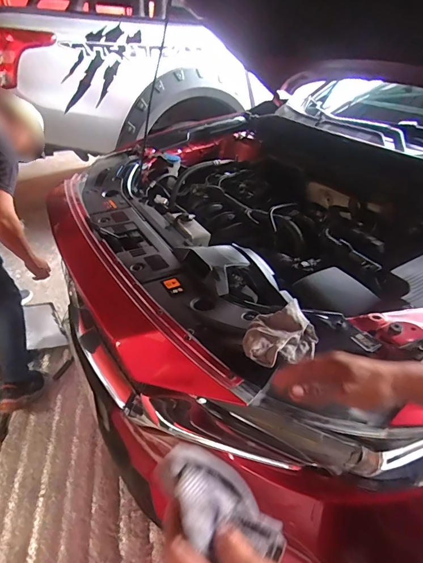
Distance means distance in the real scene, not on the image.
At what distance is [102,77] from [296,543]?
93.90 inches

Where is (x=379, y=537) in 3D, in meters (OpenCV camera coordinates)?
(0.323, 0.493, 0.707)

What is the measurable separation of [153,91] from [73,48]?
19.12 inches

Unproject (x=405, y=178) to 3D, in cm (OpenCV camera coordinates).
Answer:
(59.6, -31.7, 113.3)

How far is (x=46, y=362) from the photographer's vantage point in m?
1.83

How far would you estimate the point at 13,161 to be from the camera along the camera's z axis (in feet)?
5.13

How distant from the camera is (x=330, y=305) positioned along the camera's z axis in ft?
3.03

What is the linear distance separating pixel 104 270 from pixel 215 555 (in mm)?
616

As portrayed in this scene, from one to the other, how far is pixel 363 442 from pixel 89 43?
235.5 cm

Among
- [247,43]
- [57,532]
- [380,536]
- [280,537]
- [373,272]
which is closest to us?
[280,537]

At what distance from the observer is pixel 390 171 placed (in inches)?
45.88

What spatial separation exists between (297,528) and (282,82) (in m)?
1.82

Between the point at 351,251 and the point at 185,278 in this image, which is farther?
the point at 351,251

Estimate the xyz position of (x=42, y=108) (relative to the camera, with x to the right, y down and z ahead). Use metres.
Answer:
(-1.013, -1.037, 2.203)

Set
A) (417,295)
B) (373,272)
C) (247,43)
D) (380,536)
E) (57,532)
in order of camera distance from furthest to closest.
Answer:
(247,43), (57,532), (373,272), (417,295), (380,536)

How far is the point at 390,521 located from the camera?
27.42 inches

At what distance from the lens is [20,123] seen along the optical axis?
149.2 centimetres

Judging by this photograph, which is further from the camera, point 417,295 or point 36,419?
point 36,419

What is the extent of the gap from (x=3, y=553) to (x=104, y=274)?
41.92 inches

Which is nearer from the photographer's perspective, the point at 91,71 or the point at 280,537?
the point at 280,537

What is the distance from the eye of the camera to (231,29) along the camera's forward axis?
57.05 inches

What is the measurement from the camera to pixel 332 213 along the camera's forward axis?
128.0 cm

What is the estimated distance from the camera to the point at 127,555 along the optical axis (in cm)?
119.5
